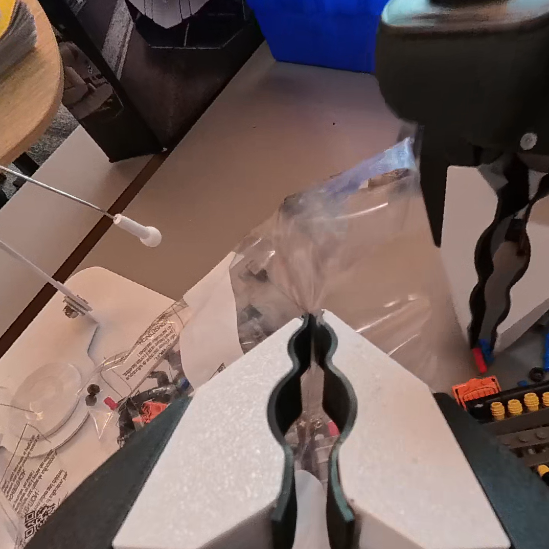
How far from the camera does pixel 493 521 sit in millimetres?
57

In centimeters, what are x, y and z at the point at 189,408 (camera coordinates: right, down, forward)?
(-1.8, 3.1, 8.9)

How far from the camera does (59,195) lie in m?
0.501

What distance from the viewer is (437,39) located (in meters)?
0.091

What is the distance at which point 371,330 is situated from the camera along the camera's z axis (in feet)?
0.863

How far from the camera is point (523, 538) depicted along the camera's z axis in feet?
0.175

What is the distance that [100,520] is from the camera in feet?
0.209

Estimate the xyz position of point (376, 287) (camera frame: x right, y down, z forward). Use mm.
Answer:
(73, 13, 283)

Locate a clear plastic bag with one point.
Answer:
(333, 251)

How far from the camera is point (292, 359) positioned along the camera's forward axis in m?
0.105

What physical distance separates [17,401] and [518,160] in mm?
366

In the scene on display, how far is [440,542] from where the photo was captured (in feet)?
0.178
